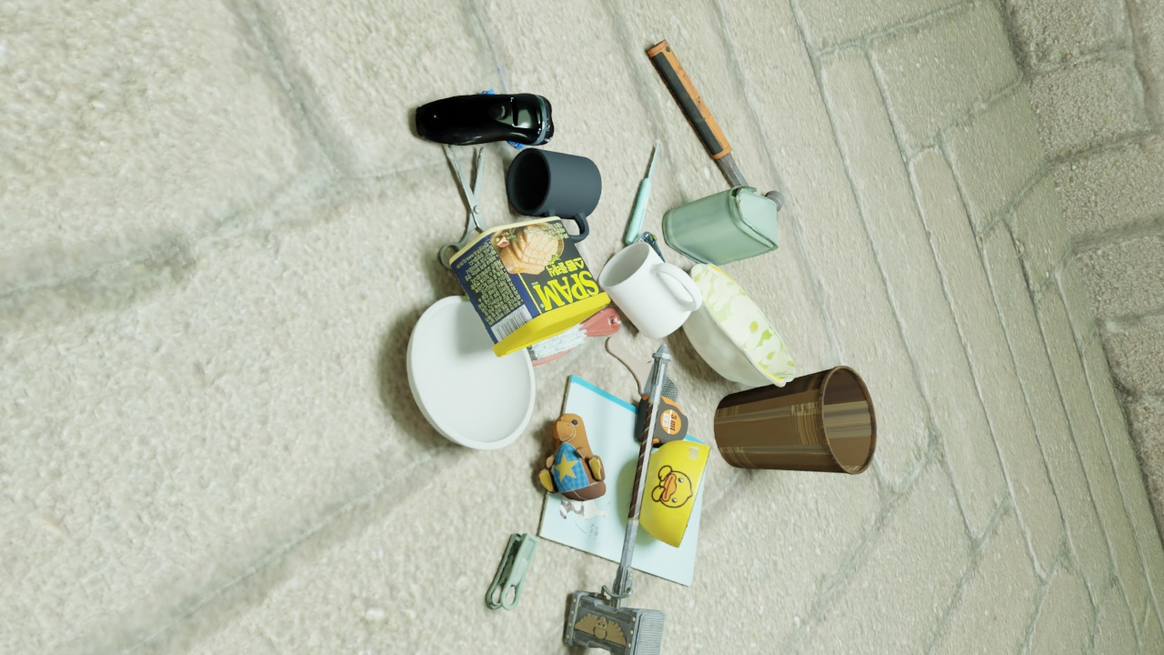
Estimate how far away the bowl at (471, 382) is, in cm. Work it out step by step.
Opposite edges: (464, 297), (465, 447)
Actual size parallel to the image plane ≈ 14.2 cm
Size in pixels = √((465 − 464)² + (447 − 297)²) = 150 px
Focal length ≈ 830 px
Distance = focal length × actual size / size in pixels = 830 × 14.2 / 150 = 78.6 cm
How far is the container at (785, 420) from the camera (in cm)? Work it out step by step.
Opposite edges: (713, 421), (876, 421)
Actual size parallel to the image plane ≈ 20.8 cm
Size in pixels = 876 − 713 = 163 px
Distance = focal length × actual size / size in pixels = 830 × 20.8 / 163 = 105.9 cm
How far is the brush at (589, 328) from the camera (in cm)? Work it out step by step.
Opposite edges: (532, 360), (620, 316)
Actual size parallel to the image plane ≈ 10.9 cm
Size in pixels = √((620 − 532)² + (360 − 316)²) = 98 px
Distance = focal length × actual size / size in pixels = 830 × 10.9 / 98 = 92.3 cm
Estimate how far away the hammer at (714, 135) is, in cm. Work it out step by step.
Opposite edges: (654, 44), (779, 210)
Actual size parallel to the image plane ≈ 29.1 cm
Size in pixels = √((779 − 654)² + (210 − 44)²) = 208 px
Distance = focal length × actual size / size in pixels = 830 × 29.1 / 208 = 116.1 cm
